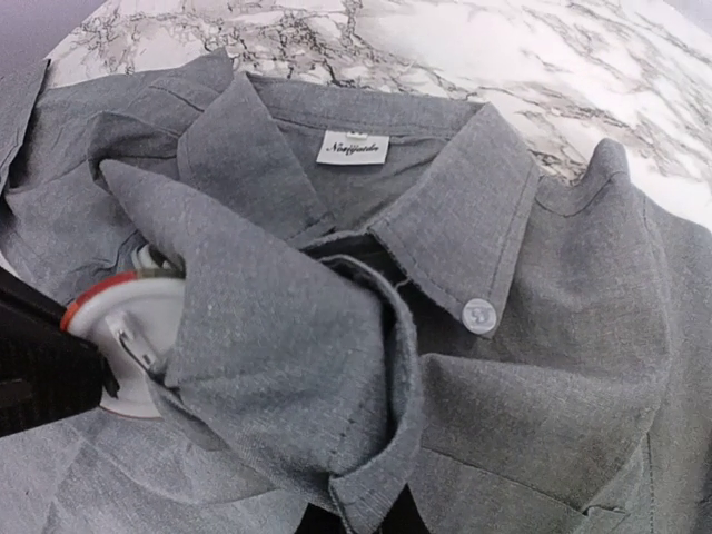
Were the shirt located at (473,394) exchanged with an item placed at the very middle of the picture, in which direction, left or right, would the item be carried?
right
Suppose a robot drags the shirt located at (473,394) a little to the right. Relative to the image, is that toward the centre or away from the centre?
away from the centre
